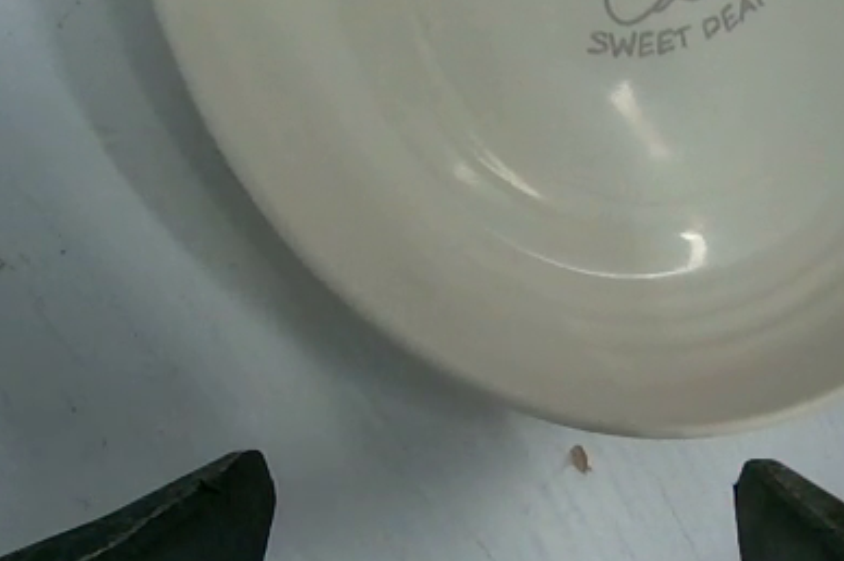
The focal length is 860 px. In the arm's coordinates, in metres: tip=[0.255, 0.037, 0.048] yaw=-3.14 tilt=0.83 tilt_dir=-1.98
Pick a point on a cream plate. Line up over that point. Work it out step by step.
Cream plate: at (655, 133)
Going straight down, the gripper lands at: (445, 442)
Gap right in the image ~ 0.044 m
Gap up in the image ~ 0.064 m
Image right, in the arm's axes = (cos(yaw), sin(yaw)) = (cos(-3.14), sin(-3.14)) = (-1.000, -0.002)
Image up, in the arm's axes = (-sin(yaw), cos(yaw)) = (0.002, -1.000)
Move = gap right * image right + gap up * image up = 0.044 * (-1.000, -0.002) + 0.064 * (0.002, -1.000) = (-0.044, -0.064) m
New position = tip + move = (0.255, 0.037) + (-0.044, -0.064) = (0.211, -0.027) m
Length of the move = sqrt((-0.044)**2 + (-0.064)**2) = 0.078 m
Lined up before moving (within 0.02 m)? 0.078 >= 0.02, so no
